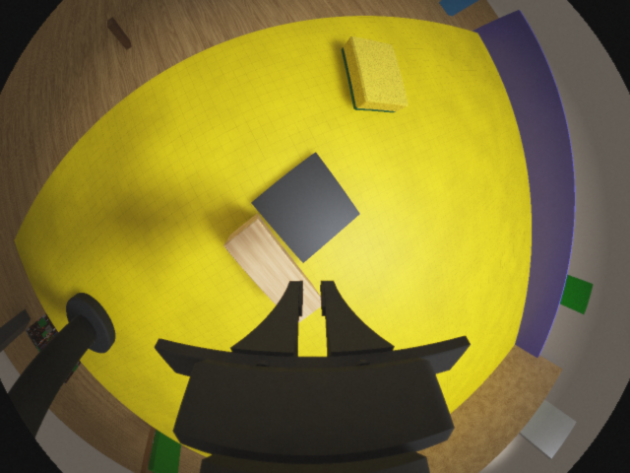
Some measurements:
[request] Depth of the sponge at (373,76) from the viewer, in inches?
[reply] 7.2 inches
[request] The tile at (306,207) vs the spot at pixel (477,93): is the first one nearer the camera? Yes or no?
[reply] yes
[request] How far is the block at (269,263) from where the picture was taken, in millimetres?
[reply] 173 millimetres
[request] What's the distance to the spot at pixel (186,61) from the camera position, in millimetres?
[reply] 153 millimetres
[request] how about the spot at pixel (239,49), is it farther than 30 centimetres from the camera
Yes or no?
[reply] no
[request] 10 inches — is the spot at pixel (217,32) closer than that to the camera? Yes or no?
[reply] no
